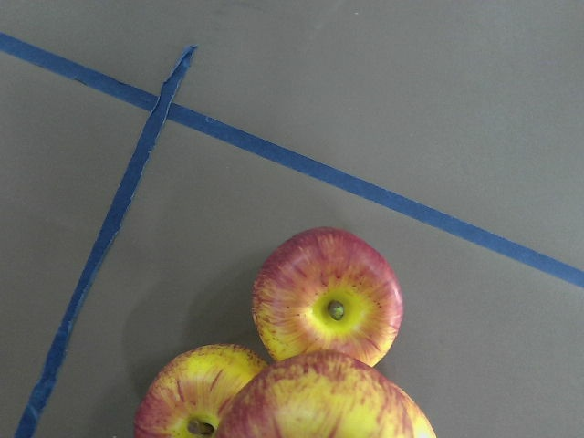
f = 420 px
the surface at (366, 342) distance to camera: 20.4 centimetres
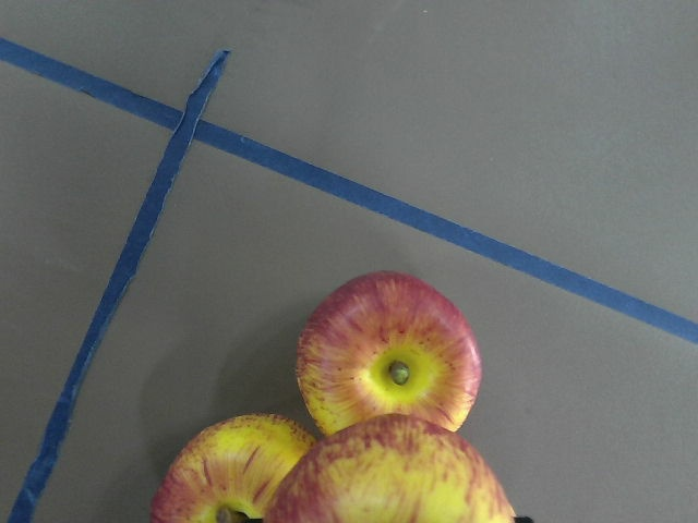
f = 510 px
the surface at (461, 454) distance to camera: 14.2 centimetres
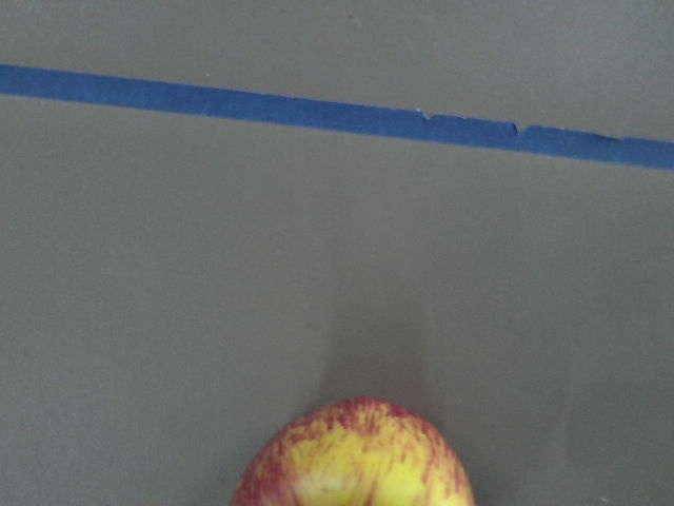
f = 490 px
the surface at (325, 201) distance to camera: 16.3 centimetres
